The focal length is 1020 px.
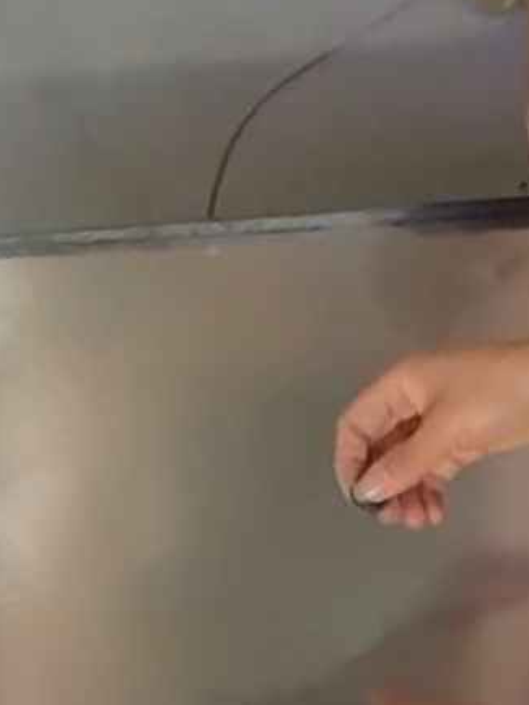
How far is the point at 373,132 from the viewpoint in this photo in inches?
66.85

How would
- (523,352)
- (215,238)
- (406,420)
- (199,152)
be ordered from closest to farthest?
1. (523,352)
2. (406,420)
3. (215,238)
4. (199,152)

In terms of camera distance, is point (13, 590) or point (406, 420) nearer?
point (406, 420)

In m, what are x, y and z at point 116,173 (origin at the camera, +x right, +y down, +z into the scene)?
(-0.237, -0.289, 1.720)

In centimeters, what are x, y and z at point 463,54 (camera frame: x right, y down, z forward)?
(33.6, -50.0, 173.3)

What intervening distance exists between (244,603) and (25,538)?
0.661 ft

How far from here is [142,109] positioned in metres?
1.777

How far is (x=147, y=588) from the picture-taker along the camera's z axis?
906 mm

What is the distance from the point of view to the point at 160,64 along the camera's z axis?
181.4cm

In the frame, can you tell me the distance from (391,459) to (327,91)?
52.73 inches

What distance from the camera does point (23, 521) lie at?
2.868ft

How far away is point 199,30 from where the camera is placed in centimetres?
185.0

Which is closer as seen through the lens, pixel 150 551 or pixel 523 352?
pixel 523 352

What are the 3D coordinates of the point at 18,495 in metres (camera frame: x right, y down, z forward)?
(-0.203, 0.120, 0.870)

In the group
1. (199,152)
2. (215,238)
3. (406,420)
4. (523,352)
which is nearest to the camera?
(523,352)

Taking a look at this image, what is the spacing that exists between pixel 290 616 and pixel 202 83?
111.7cm

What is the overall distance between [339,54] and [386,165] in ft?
0.829

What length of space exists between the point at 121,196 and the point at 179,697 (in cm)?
100.0

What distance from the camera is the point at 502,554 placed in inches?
35.68

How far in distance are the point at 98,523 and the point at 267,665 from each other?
0.199 meters

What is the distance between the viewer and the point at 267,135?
1.737 m

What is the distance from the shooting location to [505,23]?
1.742 m
